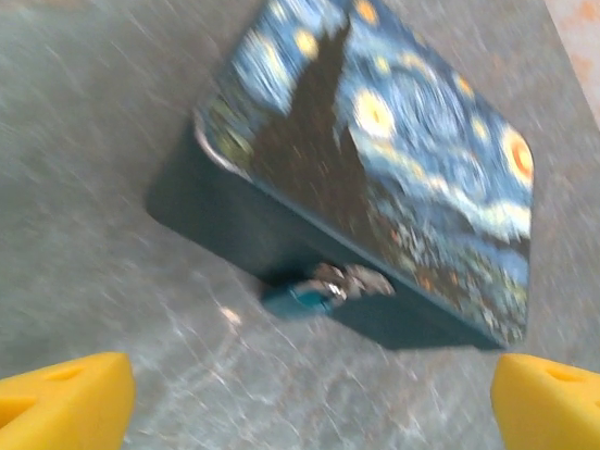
(1) What's the camera depth reading for point column 487, row 394? Answer in cm.
Solution: 28.1 centimetres
(2) Farther one, point column 287, row 169 or point column 444, row 188?
Solution: point column 444, row 188
(3) What is the depth value of point column 514, row 17? Answer in cm.
Solution: 48.5 centimetres
(4) Quick one: depth of point column 167, row 392? Answer in cm.
Solution: 17.5 centimetres
(5) distance point column 487, row 394 and point column 167, row 392
Answer in cm.
Solution: 21.1 centimetres
